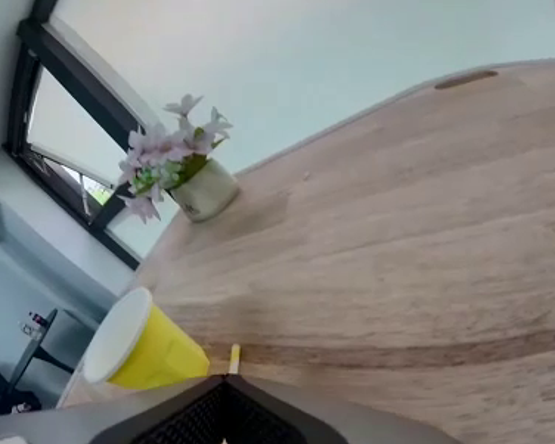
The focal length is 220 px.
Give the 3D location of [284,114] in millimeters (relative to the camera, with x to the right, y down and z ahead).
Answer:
(31, -372, 769)

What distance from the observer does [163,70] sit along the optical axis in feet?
2.271

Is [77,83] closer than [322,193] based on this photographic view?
No

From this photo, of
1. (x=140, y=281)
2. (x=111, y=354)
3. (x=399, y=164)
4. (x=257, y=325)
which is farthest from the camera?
(x=140, y=281)

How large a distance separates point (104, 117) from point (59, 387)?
99.39 inches

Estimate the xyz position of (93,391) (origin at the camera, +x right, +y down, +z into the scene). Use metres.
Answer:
(-0.242, 0.224, 0.179)

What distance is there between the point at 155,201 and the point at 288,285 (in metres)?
0.278

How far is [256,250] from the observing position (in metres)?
0.244

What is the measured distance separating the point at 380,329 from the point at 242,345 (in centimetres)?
10.0

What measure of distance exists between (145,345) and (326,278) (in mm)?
135

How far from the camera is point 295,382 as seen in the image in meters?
0.114

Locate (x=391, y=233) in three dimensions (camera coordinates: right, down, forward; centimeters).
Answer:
(8.7, 0.7, 16.9)

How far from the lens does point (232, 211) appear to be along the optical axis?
360 mm

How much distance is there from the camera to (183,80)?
718 millimetres

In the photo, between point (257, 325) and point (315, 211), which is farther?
point (315, 211)

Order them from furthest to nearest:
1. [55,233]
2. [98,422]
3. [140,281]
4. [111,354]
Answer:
[55,233] > [140,281] > [111,354] > [98,422]

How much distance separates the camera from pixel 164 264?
1.165ft

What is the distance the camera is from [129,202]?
33.5 centimetres

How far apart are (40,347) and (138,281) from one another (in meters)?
1.752

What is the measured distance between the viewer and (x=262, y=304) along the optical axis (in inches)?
7.04

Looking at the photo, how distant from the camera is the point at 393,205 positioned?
0.623 feet

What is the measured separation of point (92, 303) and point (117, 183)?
125.2 centimetres
